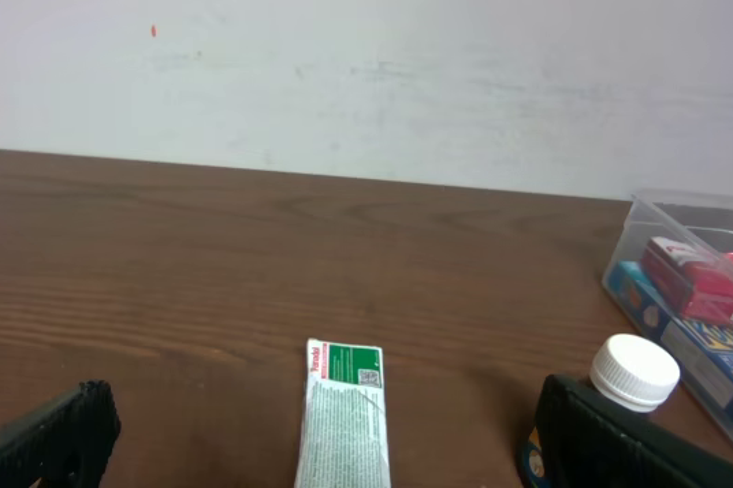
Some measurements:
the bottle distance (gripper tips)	0.172 m
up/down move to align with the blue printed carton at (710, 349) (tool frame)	0.132 m down
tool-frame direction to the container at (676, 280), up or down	down
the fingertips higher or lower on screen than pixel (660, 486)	higher
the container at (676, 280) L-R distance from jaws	0.284 m to the right
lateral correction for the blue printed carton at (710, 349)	0.277 m to the right
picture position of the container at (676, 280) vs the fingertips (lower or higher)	higher
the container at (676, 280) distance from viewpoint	0.348 m
